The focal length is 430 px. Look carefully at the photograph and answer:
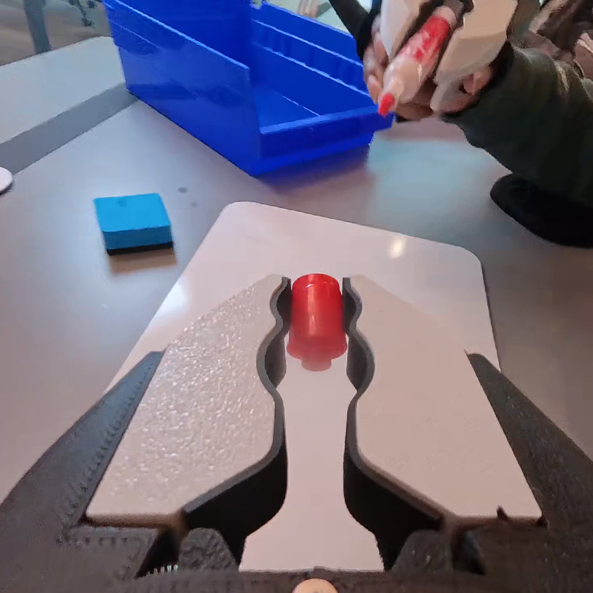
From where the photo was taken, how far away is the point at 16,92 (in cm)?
53.1

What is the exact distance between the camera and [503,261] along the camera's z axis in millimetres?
385

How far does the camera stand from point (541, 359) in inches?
11.68

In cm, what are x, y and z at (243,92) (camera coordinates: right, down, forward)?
(-4.4, -17.8, 39.0)

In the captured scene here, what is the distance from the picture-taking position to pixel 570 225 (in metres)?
0.41

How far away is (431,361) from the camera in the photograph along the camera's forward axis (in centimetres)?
9.1

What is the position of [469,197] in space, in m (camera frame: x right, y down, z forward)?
(0.194, -0.109, 0.475)

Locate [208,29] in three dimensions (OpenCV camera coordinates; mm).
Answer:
(-115, -361, 609)

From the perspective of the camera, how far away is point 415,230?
0.41 metres

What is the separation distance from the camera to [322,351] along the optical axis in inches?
4.92

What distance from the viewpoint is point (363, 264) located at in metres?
0.35

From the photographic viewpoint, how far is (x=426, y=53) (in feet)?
0.69
